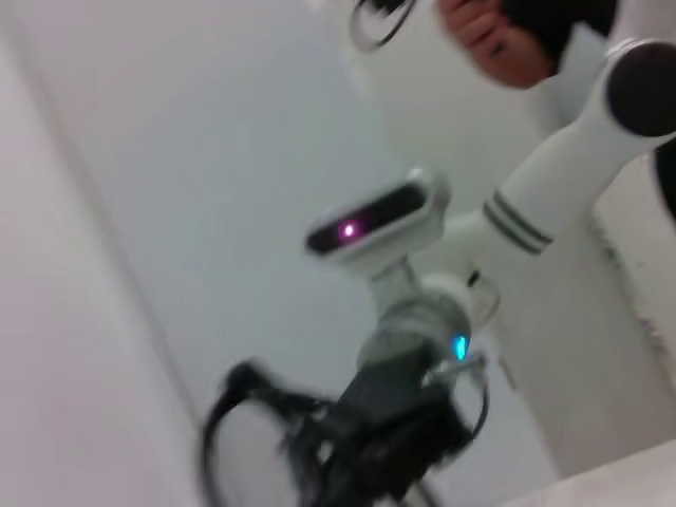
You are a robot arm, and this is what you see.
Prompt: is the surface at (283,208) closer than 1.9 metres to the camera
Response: yes

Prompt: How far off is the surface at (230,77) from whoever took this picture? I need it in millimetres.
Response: about 781 millimetres

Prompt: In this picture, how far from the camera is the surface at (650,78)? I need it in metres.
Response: about 0.378 metres

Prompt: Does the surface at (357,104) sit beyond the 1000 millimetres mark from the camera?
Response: no

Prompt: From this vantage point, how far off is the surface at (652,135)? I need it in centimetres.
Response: about 38.7 centimetres

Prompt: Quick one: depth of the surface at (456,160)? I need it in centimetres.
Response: about 187.1 centimetres

